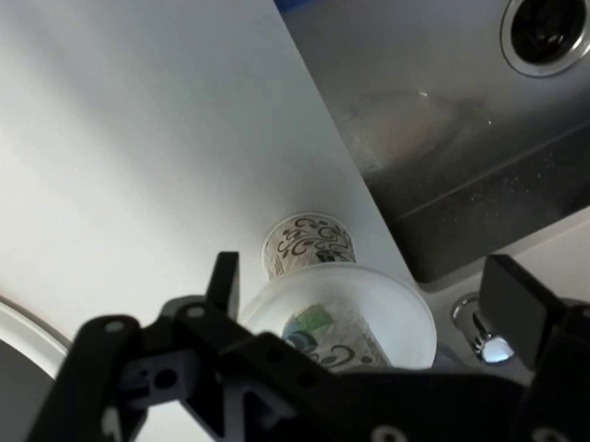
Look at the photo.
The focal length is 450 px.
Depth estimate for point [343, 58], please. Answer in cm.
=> 59.6
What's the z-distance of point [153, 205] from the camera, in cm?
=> 39.7
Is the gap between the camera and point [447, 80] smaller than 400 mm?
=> nope
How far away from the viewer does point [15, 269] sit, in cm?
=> 41.1
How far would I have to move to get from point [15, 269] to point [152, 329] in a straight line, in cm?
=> 37.3
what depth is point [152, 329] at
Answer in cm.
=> 11.5
